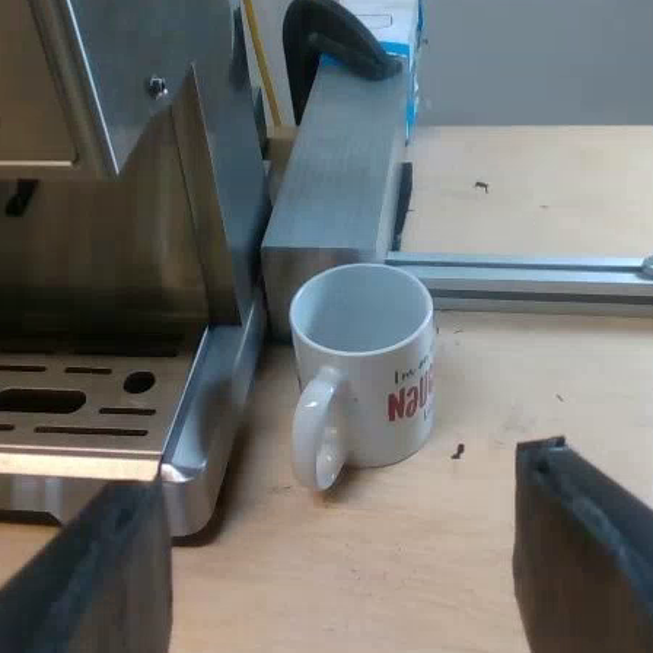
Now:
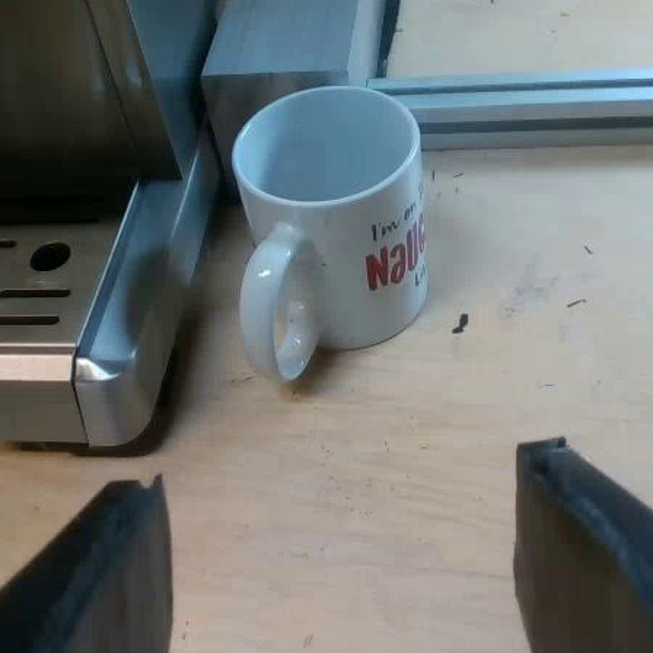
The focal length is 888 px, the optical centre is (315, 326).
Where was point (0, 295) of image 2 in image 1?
[100, 411]
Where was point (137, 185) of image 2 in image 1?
[207, 329]
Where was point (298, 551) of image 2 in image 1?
[327, 627]
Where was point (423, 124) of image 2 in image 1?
[432, 291]
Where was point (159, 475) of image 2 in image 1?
[215, 562]
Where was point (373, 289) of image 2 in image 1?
[392, 420]
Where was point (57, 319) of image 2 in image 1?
[146, 432]
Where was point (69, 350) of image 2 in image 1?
[155, 457]
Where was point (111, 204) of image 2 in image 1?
[187, 343]
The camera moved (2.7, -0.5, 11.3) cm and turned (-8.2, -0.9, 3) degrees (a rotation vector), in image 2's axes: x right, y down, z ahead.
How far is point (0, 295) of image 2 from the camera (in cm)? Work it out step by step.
Match in image 1: (100, 411)
Lens distortion: small
Corrected for the turn = (100, 411) rotated by (8.2, 0.9, -3) degrees = (117, 294)
Disparity in x = 117 − 0 = 117 px
Pixels from centre = 117 − 315 = -198 px
Depth = (focal length × move right − pixels from centre × move ahead) / disparity = (888 × 2.7 − (-198) × 11.3) / 117 = (2397.6 − (-2237.4)) / 117 = 4635 / 117 = 39.6 cm
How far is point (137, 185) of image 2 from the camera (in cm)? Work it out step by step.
Match in image 1: (207, 329)
Lens distortion: small
Corrected for the turn = (207, 329) rotated by (8.2, 0.9, -3) degrees = (217, 207)
Disparity in x = 217 − 137 = 80 px
Pixels from centre = 217 − 315 = -98 px
Depth = (focal length × move right − pixels from centre × move ahead) / disparity = (888 × 2.7 − (-98) × 11.3) / 80 = (2397.6 − (-1107.4)) / 80 = 3505 / 80 = 43.8 cm
